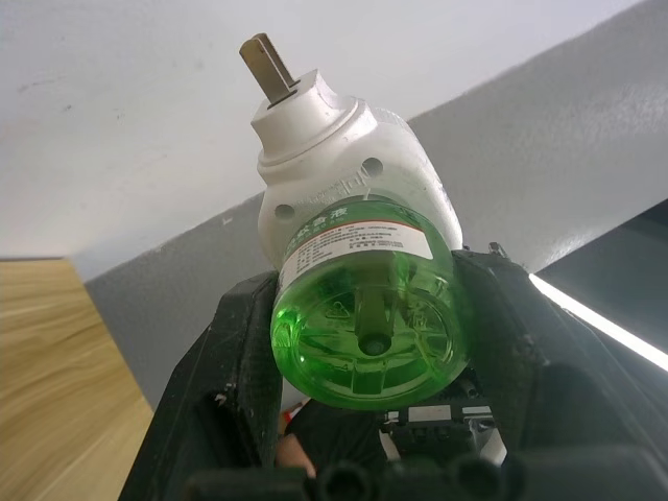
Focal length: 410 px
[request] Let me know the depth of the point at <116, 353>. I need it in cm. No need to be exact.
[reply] 45
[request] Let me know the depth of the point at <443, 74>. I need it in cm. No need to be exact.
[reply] 56
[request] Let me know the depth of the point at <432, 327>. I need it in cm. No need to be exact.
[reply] 8
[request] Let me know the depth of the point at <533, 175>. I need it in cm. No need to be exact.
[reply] 71
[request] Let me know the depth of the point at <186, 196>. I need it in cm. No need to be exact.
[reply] 53
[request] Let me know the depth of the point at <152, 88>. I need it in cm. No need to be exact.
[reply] 27
